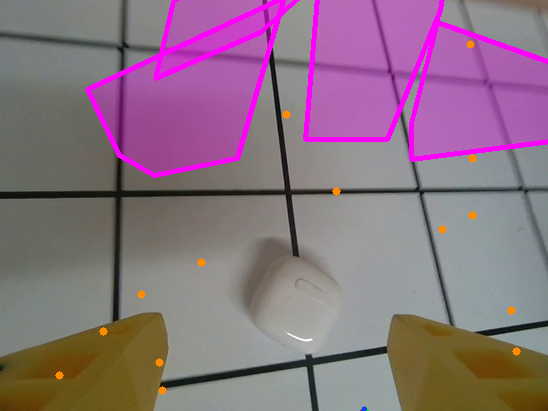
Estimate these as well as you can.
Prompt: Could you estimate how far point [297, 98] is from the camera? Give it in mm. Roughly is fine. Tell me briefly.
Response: Point [297, 98] sits about 239 mm away.

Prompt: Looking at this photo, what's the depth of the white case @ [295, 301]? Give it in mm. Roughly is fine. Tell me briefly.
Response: The camera is 179 mm from the white case @ [295, 301].

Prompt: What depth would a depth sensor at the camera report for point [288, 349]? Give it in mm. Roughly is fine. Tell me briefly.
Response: 187 mm from the camera.

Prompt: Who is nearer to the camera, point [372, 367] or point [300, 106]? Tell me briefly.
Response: Point [372, 367].

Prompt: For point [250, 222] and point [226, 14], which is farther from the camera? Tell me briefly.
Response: That's point [226, 14].

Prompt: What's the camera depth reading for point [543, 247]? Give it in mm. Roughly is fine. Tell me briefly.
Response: It's about 257 mm away.

